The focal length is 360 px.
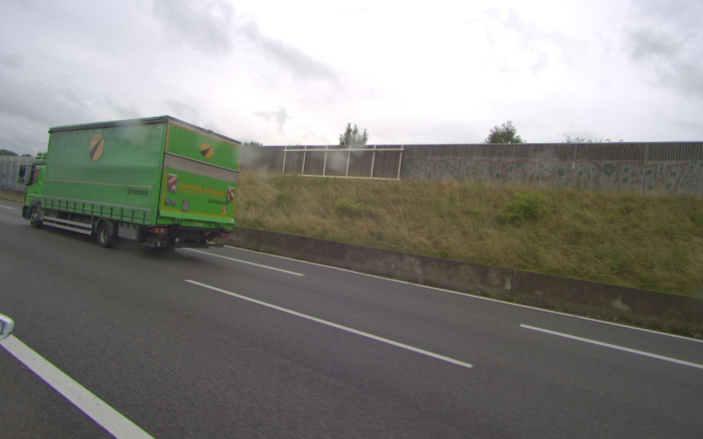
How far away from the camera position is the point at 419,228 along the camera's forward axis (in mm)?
17728

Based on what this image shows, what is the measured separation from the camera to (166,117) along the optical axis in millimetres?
9443

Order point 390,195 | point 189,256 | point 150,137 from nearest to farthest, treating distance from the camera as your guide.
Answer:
point 150,137, point 189,256, point 390,195

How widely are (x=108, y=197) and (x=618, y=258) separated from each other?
17.4 meters

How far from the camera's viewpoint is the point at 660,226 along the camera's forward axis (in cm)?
1421

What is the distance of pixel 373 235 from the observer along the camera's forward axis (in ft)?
58.8

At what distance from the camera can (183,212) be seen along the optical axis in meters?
9.18

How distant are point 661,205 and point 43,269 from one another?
2119cm

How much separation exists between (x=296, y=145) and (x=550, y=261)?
20.8m

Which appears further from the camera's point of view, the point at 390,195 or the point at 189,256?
the point at 390,195

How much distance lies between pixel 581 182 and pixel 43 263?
20.2 meters

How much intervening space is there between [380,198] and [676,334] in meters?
14.4

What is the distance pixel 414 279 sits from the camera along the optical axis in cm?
1298

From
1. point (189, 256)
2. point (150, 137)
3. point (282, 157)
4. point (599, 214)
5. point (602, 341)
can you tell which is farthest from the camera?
point (282, 157)

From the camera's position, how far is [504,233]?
1574 centimetres

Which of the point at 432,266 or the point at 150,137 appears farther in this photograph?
the point at 432,266

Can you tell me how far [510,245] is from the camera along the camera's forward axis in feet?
50.2

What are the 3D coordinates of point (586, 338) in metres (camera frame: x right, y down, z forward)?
(4.69, 2.11, 7.27)

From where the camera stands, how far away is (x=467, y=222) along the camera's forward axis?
17.2m

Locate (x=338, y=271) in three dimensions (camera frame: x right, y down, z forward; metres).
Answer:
(-0.52, 1.47, 13.15)

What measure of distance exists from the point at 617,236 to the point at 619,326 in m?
6.46

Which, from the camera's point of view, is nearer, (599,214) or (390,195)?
(599,214)

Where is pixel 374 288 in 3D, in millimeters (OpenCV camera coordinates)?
(613, 1599, 10236)
